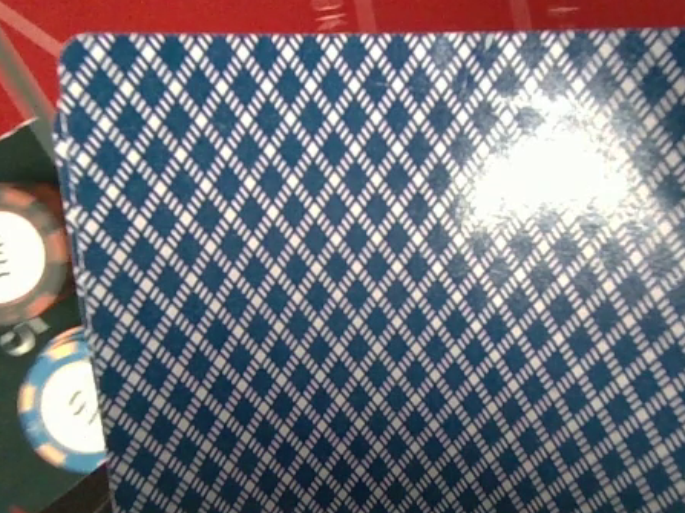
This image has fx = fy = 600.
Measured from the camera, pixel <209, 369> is 2.4 inches away.
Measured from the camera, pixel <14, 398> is 7.8 inches away.
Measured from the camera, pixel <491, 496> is 2.5 inches away.
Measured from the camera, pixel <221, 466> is 2.5 inches away.
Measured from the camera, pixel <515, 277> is 2.2 inches away.
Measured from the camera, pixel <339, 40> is 2.1 inches away.
